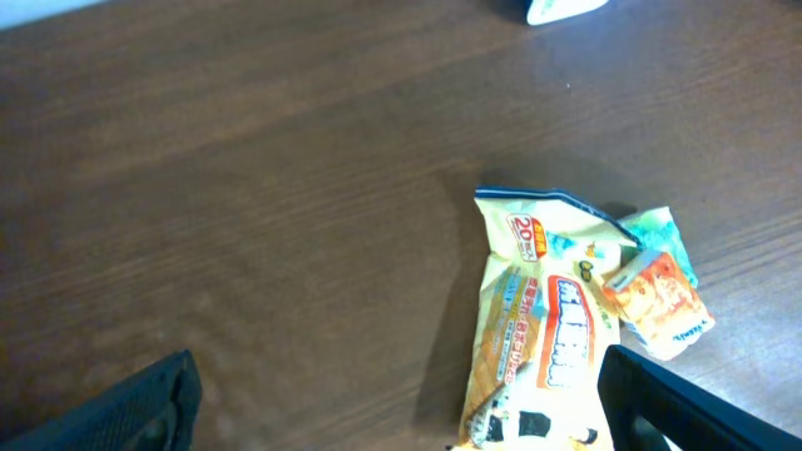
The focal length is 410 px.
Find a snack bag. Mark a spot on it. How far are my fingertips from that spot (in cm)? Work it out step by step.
Where the fingertips would meet: at (399, 370), depth ≈ 9.5 cm
Snack bag: at (546, 330), depth ≈ 29.3 cm
Forward = object depth - fingertip depth = 29.3 - 9.5 = 19.8 cm
Right of the fingertips ≈ 10.5 cm
Down from the fingertips ≈ 4.1 cm
Distance = √(forward² + right² + down²) = √(19.8² + 10.5² + 4.1²) = 22.8 cm
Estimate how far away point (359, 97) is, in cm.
36.0
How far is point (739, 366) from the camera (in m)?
0.358
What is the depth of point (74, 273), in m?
0.329
